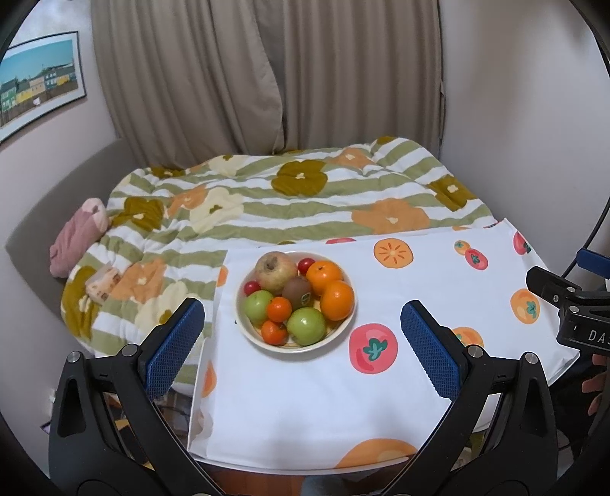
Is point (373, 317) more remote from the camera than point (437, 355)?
yes
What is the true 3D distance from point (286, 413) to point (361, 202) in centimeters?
76.8 centimetres
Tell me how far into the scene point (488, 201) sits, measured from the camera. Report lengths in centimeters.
92.7 centimetres
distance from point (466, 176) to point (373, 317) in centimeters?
121.0 centimetres
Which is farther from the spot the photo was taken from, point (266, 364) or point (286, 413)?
point (266, 364)
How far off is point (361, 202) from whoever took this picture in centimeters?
87.8 centimetres
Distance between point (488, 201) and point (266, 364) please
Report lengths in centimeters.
124.4 centimetres
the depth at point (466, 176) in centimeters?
109.3 centimetres
